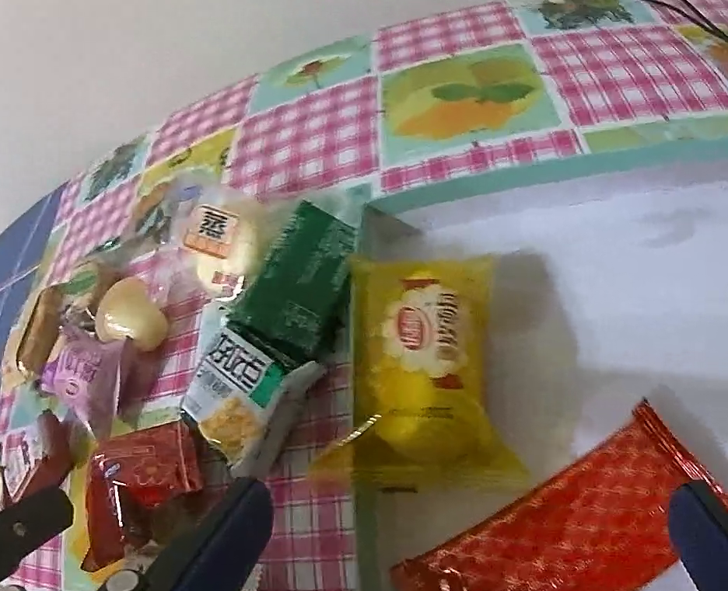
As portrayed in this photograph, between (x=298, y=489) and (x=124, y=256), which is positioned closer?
(x=298, y=489)

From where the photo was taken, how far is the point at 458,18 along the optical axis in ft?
1.241

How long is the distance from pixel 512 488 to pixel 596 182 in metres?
0.155

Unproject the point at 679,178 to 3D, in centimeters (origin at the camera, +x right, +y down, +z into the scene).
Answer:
(15.9, -6.6, 20.4)

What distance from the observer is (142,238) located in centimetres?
36.5

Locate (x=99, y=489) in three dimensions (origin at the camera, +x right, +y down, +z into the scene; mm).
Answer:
(-131, 86, 190)

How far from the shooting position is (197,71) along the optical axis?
17.77 inches

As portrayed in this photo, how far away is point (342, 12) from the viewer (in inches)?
15.99

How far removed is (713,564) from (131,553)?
0.745 ft

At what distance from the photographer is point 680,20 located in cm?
29.0

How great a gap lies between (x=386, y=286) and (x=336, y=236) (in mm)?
68

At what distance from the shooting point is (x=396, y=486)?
15.3 cm

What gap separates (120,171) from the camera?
460 mm

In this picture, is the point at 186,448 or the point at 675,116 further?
the point at 675,116

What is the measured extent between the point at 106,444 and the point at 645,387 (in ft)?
0.819

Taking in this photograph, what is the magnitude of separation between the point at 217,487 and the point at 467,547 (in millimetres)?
130

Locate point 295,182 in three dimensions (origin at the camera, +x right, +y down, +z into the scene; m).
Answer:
(-0.049, -0.076, 0.319)

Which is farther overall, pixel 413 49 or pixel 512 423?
pixel 413 49

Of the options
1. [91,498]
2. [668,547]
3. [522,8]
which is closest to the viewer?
[668,547]

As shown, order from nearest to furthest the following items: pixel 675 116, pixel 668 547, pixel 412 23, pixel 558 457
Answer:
1. pixel 668 547
2. pixel 558 457
3. pixel 675 116
4. pixel 412 23

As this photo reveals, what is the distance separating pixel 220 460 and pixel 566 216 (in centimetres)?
21.4

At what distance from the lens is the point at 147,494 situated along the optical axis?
0.635 ft

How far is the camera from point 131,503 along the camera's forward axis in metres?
0.193
